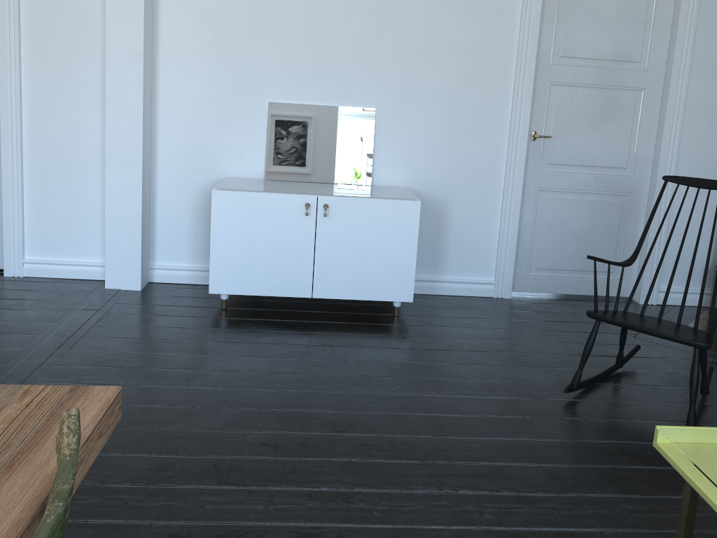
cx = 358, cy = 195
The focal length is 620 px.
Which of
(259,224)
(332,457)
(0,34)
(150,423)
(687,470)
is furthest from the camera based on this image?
(0,34)

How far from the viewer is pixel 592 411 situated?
2714 millimetres

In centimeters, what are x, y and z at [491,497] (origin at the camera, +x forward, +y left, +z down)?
(206, -45, 101)

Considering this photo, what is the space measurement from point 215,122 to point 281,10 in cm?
84

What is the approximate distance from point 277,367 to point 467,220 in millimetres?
1799

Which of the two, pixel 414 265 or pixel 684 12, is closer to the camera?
pixel 414 265

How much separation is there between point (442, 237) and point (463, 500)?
229cm

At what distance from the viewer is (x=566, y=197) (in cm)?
426

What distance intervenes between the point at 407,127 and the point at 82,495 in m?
2.81

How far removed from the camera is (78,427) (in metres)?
0.84

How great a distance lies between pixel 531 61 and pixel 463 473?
272cm

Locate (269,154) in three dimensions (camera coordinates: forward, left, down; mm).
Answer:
(4004, 580, -266)

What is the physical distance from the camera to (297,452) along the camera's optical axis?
225cm

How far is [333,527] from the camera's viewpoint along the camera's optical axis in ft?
6.13

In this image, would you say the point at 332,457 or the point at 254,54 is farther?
the point at 254,54

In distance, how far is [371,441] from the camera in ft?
7.73

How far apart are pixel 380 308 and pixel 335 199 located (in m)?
0.81

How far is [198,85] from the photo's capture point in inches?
156

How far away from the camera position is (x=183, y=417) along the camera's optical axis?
8.01ft

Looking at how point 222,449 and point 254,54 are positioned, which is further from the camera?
point 254,54

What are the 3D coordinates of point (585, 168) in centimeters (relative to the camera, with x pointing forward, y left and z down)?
(425, -156, -19)

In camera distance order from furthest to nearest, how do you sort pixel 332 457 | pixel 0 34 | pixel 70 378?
pixel 0 34, pixel 70 378, pixel 332 457

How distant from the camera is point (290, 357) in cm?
307
